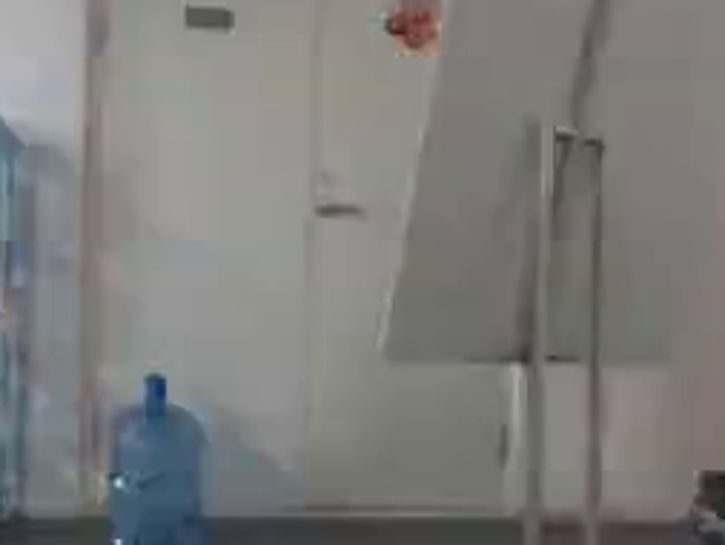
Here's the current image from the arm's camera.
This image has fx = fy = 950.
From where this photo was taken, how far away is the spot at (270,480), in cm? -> 394 centimetres
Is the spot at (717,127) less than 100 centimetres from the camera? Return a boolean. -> false
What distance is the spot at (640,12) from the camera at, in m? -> 1.59 metres
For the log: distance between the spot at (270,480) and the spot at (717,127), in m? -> 2.69 metres
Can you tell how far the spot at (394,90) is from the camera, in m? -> 4.13 metres
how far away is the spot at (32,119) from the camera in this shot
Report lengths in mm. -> 3899 millimetres
